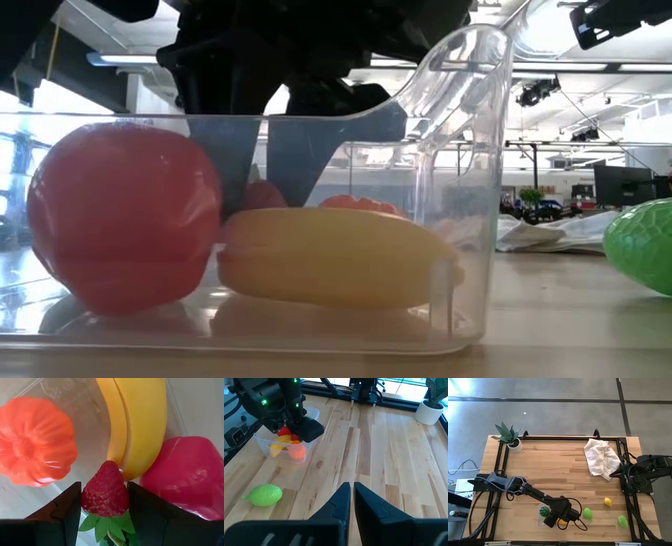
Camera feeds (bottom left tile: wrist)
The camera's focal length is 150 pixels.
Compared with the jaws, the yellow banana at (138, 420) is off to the right.
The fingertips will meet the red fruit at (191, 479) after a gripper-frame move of 44 millimeters right, 20 millimeters up and 22 millimeters back.
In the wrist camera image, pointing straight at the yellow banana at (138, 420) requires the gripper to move up.
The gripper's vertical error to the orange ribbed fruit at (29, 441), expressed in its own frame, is 40 millimeters up.
